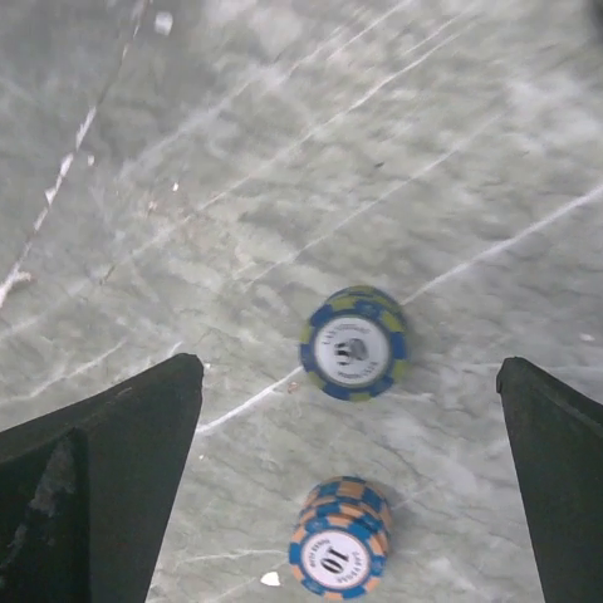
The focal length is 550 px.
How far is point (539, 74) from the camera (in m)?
0.19
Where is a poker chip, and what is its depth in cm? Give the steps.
Location: (353, 338)
Edges: (317, 385), (398, 304)
Apparent size = √((398 − 317)² + (385 − 304)²) = 115 px
True size ≈ 4.3 cm
Depth = focal length × true size / apparent size = 550 × 4.3 / 115 = 20.6 cm
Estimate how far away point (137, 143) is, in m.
0.22
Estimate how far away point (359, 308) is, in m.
0.20
